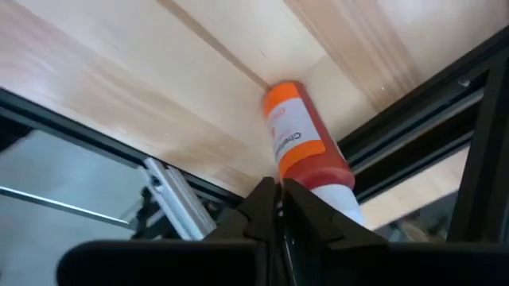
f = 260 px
**Question:** To set a cup down as far from the black frame rail at (413,119) as possible, which side of the image should it go on, right or left?
**Answer:** left

**Question:** If a tape measure were stretched from the black frame rail at (413,119) to the orange-capped bottle at (302,147), which way would it unroll in the image, right or left?
**Answer:** left

**Question:** Suppose someone stood far beyond both objects, looking straight back toward the camera. Which would be nearer to them, the black frame rail at (413,119) or the orange-capped bottle at (302,147)?
**Answer:** the black frame rail

**Question:** Would the black frame rail at (413,119) need a longer hook than the orange-capped bottle at (302,147) to pull it in to the camera?
**Answer:** yes

